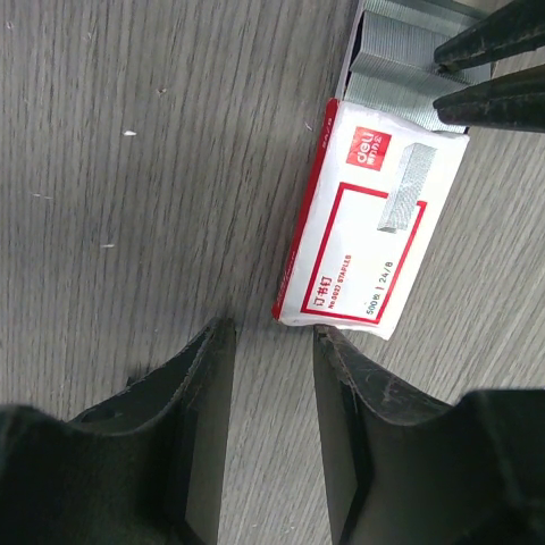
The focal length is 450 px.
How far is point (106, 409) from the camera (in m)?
0.076
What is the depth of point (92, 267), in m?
0.138
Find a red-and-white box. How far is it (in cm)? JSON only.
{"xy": [352, 269], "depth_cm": 13.4}
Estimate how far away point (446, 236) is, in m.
0.145
